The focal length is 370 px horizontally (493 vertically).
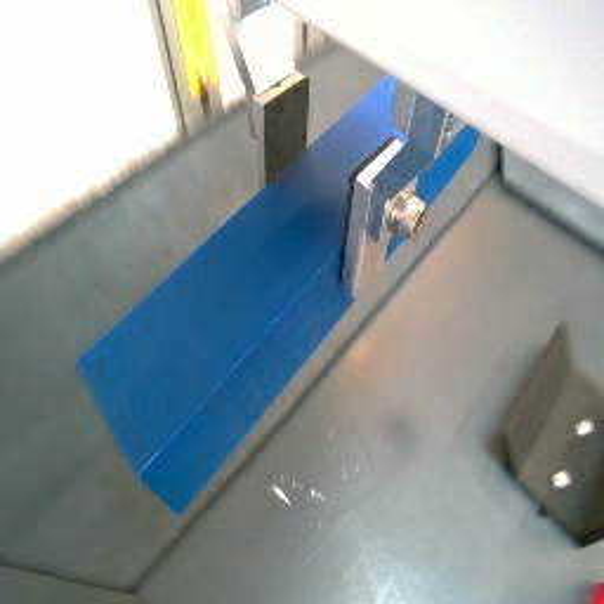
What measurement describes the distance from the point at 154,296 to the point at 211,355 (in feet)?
0.101

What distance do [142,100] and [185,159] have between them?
0.226ft

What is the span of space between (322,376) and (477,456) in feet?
0.502

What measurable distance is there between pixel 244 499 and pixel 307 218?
232 millimetres

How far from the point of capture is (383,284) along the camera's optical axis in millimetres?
409

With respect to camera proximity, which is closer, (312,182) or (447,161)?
(312,182)

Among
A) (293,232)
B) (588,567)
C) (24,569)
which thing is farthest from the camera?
(588,567)

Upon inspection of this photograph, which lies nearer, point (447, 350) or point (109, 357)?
point (109, 357)

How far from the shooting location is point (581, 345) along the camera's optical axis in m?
0.386

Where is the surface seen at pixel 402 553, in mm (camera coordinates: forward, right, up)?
(299, 88, -152)

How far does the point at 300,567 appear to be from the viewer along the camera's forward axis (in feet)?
0.970

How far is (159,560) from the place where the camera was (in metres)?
0.298

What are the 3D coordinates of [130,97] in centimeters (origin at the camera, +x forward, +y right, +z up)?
(33.0, -14.7, 14.0)

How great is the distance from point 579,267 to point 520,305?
0.095 meters

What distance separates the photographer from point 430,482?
12.79 inches

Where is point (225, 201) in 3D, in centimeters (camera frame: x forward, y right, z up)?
(32.3, -6.1, 6.8)

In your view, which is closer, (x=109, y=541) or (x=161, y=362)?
(x=161, y=362)

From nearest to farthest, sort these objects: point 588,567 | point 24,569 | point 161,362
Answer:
point 161,362
point 24,569
point 588,567

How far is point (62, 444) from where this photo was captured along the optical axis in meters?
0.262

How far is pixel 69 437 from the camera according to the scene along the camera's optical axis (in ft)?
0.867

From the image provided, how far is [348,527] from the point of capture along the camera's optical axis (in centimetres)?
30.9

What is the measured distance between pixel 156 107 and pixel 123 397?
11.19 inches

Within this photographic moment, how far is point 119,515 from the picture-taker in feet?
0.918
